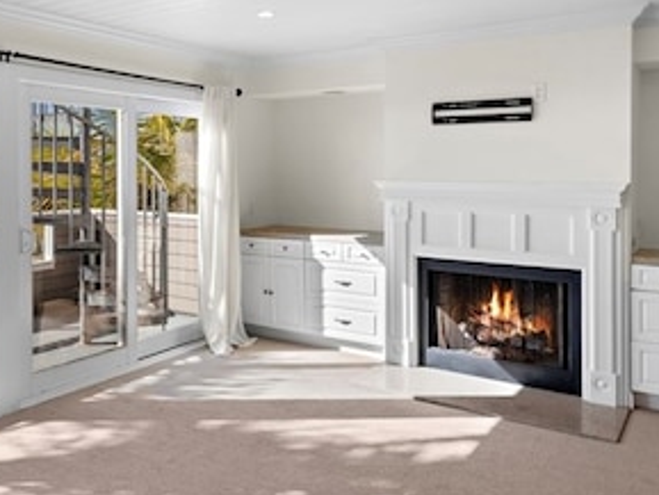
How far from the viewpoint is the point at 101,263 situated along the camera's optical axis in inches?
181

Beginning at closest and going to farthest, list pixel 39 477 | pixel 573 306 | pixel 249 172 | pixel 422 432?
1. pixel 39 477
2. pixel 422 432
3. pixel 573 306
4. pixel 249 172

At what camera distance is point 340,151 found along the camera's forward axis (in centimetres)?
612

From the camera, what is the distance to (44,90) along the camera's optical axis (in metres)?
3.90

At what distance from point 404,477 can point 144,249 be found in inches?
104

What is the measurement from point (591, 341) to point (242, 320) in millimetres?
2703

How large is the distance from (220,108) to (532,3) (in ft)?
7.88

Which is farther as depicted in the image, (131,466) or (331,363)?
(331,363)

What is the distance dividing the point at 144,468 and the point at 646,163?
3.86m

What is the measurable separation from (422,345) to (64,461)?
2775 millimetres

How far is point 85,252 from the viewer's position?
445 cm

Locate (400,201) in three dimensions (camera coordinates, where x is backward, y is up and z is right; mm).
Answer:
(-5064, 355, 485)

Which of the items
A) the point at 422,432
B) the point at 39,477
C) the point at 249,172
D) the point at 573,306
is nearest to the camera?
the point at 39,477

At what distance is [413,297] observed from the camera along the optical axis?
16.9 feet

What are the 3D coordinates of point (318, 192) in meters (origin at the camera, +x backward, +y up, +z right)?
(-6.31, 0.53, -0.14)

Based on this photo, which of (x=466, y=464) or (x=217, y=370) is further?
(x=217, y=370)

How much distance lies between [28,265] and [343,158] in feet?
10.2

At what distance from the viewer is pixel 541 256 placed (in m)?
4.64

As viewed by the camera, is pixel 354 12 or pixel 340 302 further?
pixel 340 302

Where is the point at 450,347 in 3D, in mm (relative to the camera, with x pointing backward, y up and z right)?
(-5159, -696, 825)

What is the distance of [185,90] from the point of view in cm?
503

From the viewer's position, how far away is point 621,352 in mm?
4500

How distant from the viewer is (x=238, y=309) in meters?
5.60
